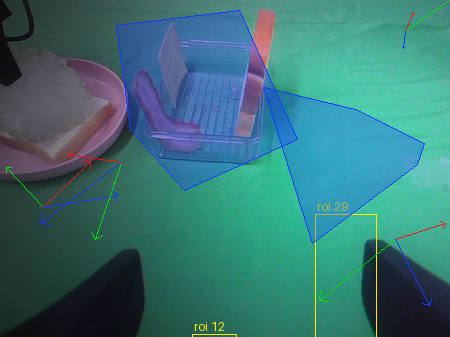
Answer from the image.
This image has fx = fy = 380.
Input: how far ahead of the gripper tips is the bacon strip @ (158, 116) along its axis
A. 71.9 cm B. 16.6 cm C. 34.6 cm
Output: C.
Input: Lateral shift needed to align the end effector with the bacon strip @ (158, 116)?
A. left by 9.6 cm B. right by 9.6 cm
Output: A.
